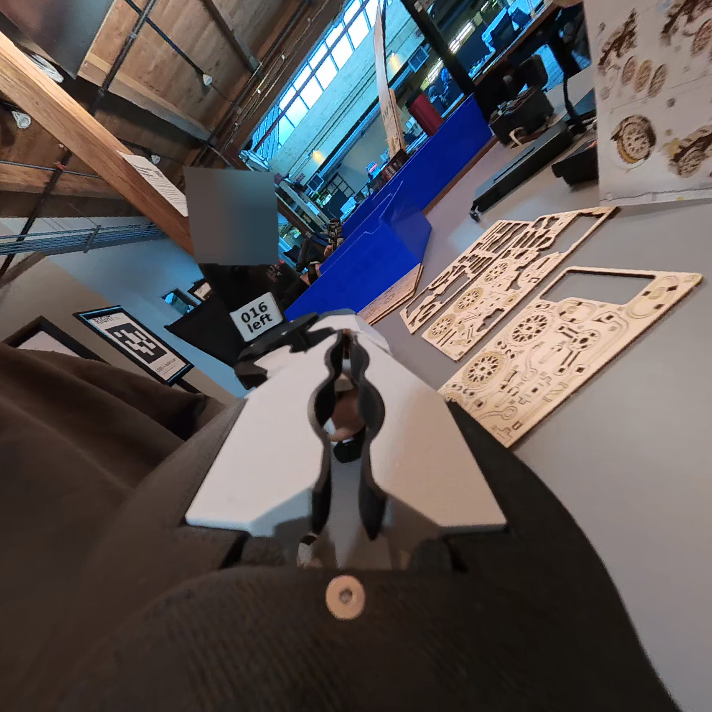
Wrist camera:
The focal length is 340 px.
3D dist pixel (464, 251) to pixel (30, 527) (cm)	50.6
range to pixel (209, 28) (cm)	408.3
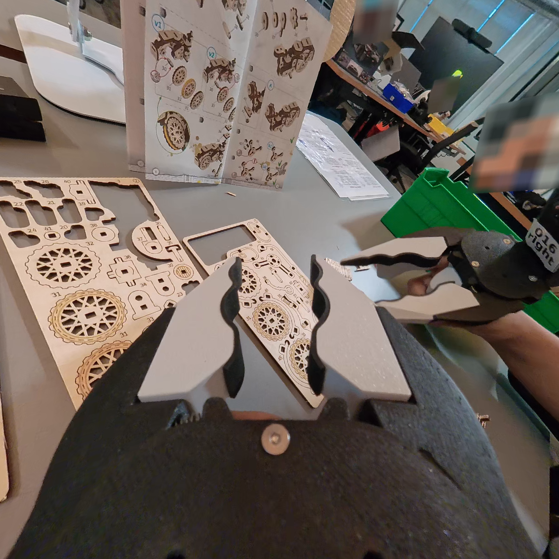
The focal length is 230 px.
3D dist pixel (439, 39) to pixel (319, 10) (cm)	665.0
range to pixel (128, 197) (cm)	19.0
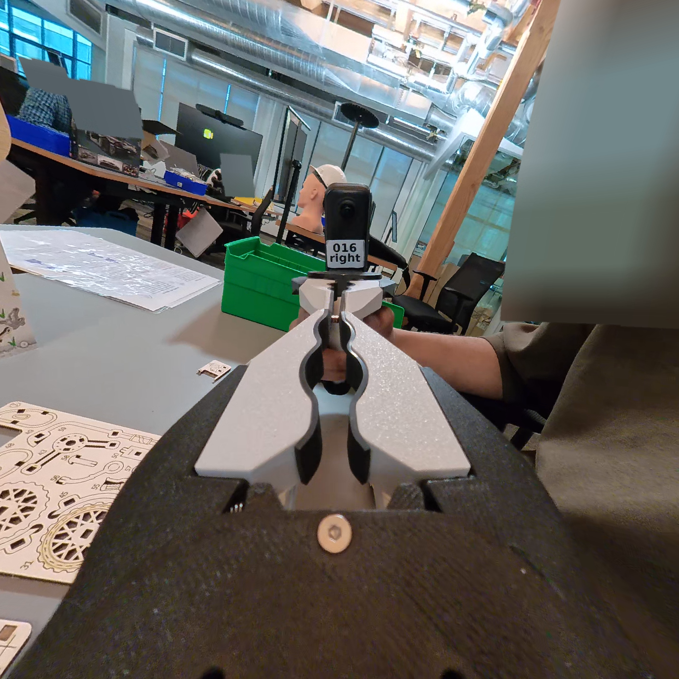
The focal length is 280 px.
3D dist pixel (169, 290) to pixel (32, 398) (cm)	27.7
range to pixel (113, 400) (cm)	22.4
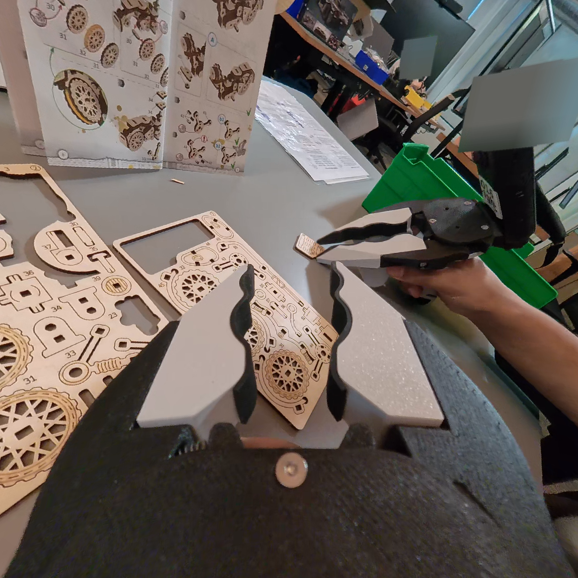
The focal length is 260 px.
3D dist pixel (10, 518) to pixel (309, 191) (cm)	36.6
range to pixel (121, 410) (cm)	6.6
